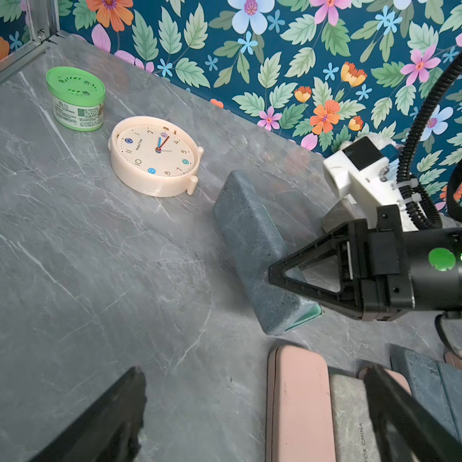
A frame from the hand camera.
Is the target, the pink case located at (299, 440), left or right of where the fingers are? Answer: right
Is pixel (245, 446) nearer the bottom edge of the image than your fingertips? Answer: yes
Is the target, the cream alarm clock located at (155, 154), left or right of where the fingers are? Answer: left
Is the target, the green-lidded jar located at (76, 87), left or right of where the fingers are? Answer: left
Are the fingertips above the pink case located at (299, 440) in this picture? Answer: yes
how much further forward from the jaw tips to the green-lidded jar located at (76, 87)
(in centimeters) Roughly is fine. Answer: roughly 34 centimeters
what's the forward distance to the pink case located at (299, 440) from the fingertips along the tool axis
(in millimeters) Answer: roughly 79 millimeters
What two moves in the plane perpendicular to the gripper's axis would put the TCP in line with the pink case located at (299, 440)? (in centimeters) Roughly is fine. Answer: right: 4 centimeters; down: 20 centimeters
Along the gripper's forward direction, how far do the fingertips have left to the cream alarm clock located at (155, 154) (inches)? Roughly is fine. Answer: roughly 13 inches
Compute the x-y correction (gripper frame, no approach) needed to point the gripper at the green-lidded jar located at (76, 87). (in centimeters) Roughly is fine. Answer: left: 25 centimeters; up: 9 centimeters
